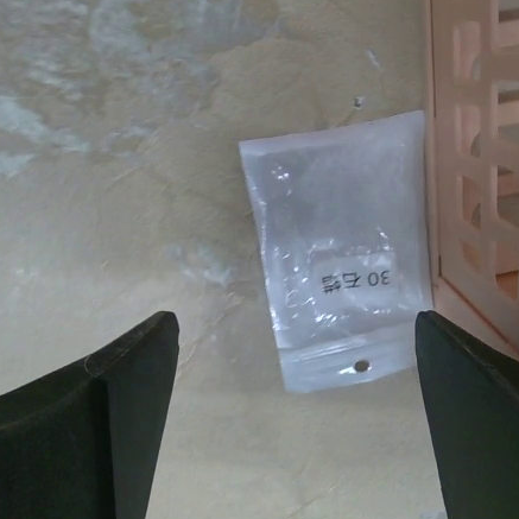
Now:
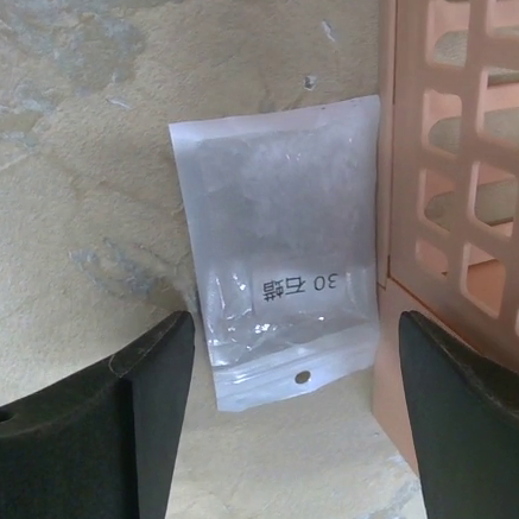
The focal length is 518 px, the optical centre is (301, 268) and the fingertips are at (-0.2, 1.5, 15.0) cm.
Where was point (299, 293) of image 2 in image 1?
[355, 288]
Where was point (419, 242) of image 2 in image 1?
[461, 242]
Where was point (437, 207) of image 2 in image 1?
[473, 208]
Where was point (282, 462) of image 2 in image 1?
[346, 446]
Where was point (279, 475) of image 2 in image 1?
[345, 459]
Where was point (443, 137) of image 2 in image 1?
[477, 145]
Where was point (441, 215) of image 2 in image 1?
[475, 215]
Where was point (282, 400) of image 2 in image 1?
[344, 386]
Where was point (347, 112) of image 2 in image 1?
[393, 126]
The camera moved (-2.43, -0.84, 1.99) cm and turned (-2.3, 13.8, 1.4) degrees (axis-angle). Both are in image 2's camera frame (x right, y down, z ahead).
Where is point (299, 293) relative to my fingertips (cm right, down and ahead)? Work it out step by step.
Match in image 1: (355, 288)
Lens distortion: small
With the camera's turn undone = (355, 288) rotated by (2.3, -13.8, -1.4) degrees = (230, 267)
Disparity in x = 230 − 299 = -69 px
Pixels from centre = 230 − 301 = -71 px
Depth = (focal length × move right − pixels from centre × move ahead) ÷ disparity = (518 × (-2.43) − (-71) × 1.99) ÷ (-69) = (-1258.74 − (-141.29)) ÷ (-69) = -1117.45 ÷ (-69) = 16.2 cm
Right of the camera = (x − centre x) × depth ÷ focal length = (299 − 301) × 16.2 ÷ 518 = -0.1 cm
Down from the camera = (y − centre y) × depth ÷ focal length = (293 − 268) × 16.2 ÷ 518 = 0.8 cm
Offset = (right, down, depth) − fingertips = (-0.1, 0.8, 16.2) − (-0.2, 1.5, 15.0) = (0.1, -0.7, 1.2) cm
Would the fingertips close on that exact spot? maybe
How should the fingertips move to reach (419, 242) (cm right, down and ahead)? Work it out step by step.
Match in image 1: (461, 242)
Lens distortion: small
With the camera's turn undone = (461, 242) rotated by (2.3, -13.8, -1.4) degrees = (331, 220)
Disparity in x = 331 − 419 = -88 px
Pixels from centre = 331 − 301 = 30 px
Depth = (focal length × move right − pixels from centre × move ahead) ÷ disparity = (518 × (-2.43) − 30 × 1.99) ÷ (-88) = (-1258.74 − 59.7) ÷ (-88) = -1318.44 ÷ (-88) = 15.0 cm
Right of the camera = (x − centre x) × depth ÷ focal length = (419 − 301) × 15.0 ÷ 518 = 3.4 cm
Down from the camera = (y − centre y) × depth ÷ focal length = (242 − 268) × 15.0 ÷ 518 = -0.8 cm
Offset = (right, down, depth) − fingertips = (3.4, -0.8, 15.0) − (-0.2, 1.5, 15.0) = (3.6, -2.3, 0.0) cm
Would the fingertips close on that exact spot? no
